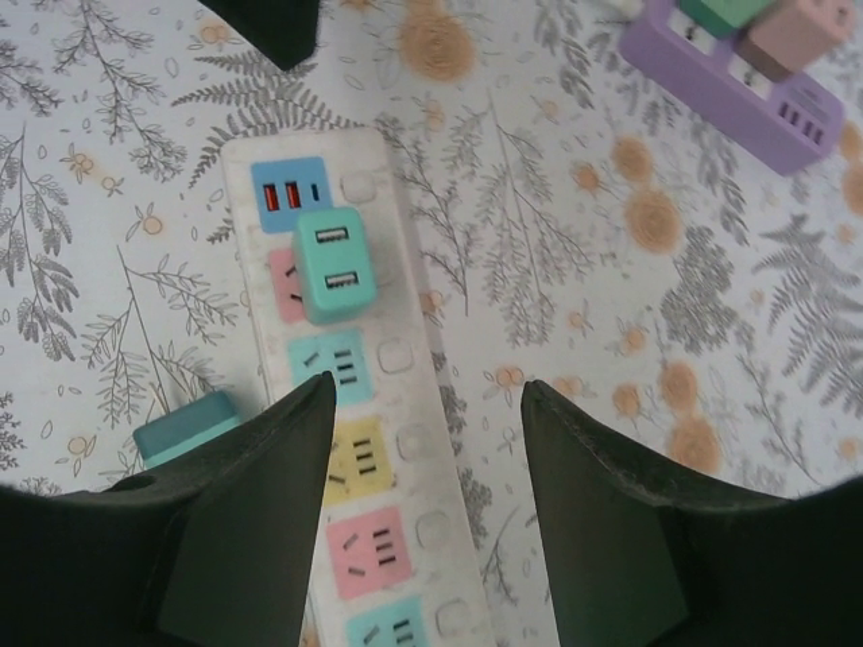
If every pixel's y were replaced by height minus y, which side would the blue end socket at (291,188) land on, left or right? left
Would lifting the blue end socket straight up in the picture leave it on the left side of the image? yes
